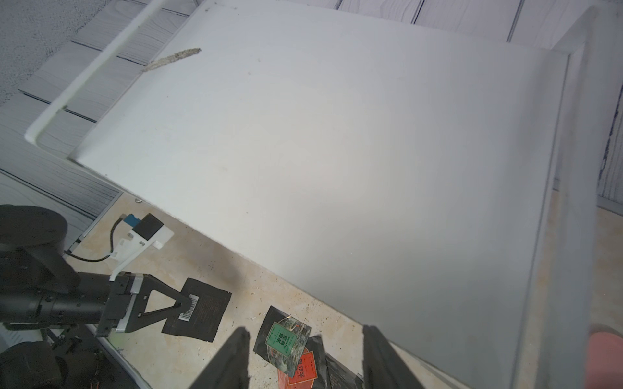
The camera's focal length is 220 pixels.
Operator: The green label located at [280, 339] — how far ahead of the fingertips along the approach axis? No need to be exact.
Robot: The green label located at [280, 339]: 19 cm.
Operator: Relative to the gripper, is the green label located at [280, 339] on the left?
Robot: Yes
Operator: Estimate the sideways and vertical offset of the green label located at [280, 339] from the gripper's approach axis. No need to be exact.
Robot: Move the gripper 5 cm to the left and 29 cm down.
